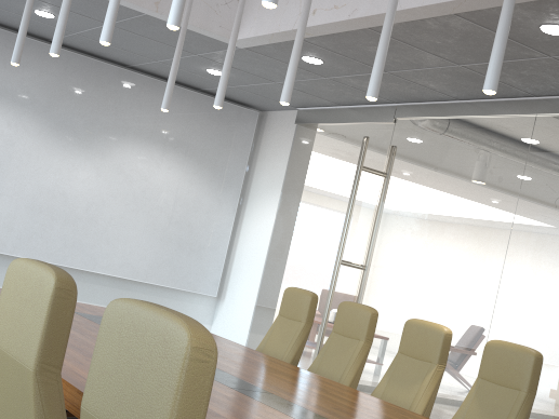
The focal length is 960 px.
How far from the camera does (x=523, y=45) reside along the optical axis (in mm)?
6982

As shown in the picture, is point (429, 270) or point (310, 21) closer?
point (310, 21)

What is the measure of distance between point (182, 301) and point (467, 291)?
4.74 meters

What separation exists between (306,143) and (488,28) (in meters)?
4.96

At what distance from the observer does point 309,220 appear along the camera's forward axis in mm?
11142

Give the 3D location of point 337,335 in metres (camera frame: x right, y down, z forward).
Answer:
(0.44, 0.95, 7.19)

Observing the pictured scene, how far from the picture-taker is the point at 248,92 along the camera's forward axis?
1156 cm

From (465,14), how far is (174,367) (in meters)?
5.30

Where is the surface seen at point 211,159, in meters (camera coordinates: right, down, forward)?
(-0.87, -0.64, 12.21)

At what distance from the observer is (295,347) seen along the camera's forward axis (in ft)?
24.8

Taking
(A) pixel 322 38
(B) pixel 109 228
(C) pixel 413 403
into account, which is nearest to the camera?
(C) pixel 413 403

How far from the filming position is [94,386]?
6.64 ft

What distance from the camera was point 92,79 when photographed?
1134 cm

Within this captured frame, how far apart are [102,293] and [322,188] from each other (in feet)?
10.0

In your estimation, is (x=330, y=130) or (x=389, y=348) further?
(x=330, y=130)

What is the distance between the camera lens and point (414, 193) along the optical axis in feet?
31.6

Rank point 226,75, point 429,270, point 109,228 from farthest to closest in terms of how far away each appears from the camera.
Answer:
point 109,228, point 429,270, point 226,75

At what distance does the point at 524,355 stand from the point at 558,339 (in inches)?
88.2

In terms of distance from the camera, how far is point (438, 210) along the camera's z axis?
928cm

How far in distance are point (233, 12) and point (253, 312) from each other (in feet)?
13.8

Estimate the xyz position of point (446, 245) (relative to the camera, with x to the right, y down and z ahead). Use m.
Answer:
(1.58, 0.34, 9.08)

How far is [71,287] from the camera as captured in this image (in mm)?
2428

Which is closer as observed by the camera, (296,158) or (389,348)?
(389,348)
